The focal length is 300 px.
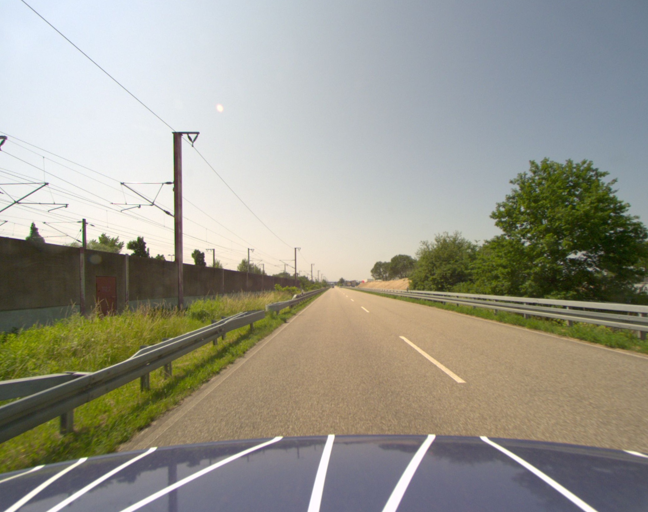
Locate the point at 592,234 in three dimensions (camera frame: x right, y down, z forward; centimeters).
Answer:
(1202, -93, 1312)

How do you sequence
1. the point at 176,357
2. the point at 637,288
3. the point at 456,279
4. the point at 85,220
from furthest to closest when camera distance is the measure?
1. the point at 85,220
2. the point at 456,279
3. the point at 637,288
4. the point at 176,357

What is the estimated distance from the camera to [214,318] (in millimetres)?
15244

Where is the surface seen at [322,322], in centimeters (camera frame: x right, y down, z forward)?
(-5, 301, 1298)

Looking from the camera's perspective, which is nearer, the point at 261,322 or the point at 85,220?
the point at 261,322

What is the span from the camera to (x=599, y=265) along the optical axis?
13.2 metres

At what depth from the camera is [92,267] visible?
1240 centimetres

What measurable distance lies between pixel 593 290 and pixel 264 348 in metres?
17.7

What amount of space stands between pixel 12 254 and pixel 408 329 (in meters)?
12.6

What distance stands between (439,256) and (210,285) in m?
20.2

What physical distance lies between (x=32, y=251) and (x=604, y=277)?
77.0 feet

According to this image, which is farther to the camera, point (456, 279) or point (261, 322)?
point (456, 279)

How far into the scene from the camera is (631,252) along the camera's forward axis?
1248 centimetres

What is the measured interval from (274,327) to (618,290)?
17286mm

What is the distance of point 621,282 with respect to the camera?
14260mm

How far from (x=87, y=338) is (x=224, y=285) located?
19929mm

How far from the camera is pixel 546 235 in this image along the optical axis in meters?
15.6

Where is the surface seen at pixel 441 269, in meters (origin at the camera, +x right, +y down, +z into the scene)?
(10.38, 1.23, 25.97)

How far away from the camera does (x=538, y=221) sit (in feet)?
48.1

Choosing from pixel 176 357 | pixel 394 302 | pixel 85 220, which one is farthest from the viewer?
pixel 85 220

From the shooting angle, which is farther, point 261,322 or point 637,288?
point 637,288

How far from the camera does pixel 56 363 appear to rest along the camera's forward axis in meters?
5.76

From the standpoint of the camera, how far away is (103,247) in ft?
269
